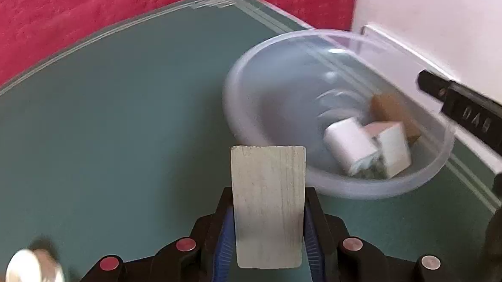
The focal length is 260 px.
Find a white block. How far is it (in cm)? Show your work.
Position in the image: (346, 139)
Opposite edges: (334, 123), (367, 168)
Apparent size = √((367 − 334)² + (168 − 123)²) = 56 px
Physical size ≈ 4.7 cm
Depth = focal length × physical size ÷ apparent size = 260 × 4.7 ÷ 56 = 21.8 cm
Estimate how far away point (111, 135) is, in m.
0.237
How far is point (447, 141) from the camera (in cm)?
19.3
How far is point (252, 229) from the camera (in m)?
0.108
